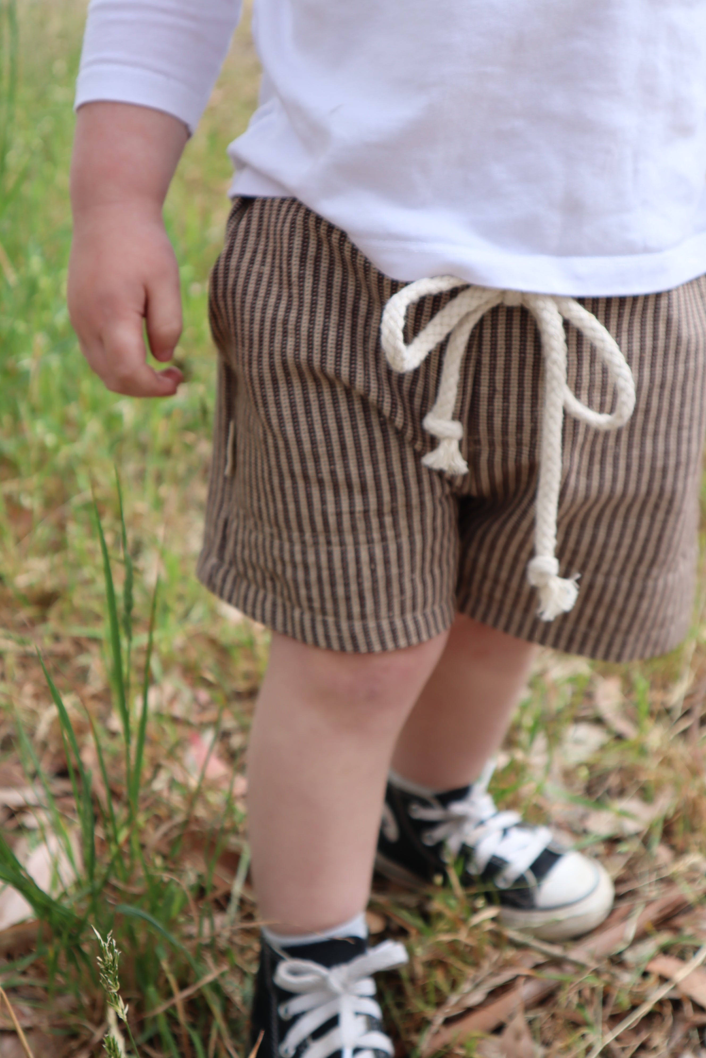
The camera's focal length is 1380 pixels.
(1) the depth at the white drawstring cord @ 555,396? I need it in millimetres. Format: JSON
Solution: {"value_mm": 609}
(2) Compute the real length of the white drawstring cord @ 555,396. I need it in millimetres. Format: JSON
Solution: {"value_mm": 155}
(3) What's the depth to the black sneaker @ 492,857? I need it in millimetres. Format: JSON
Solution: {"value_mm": 805}
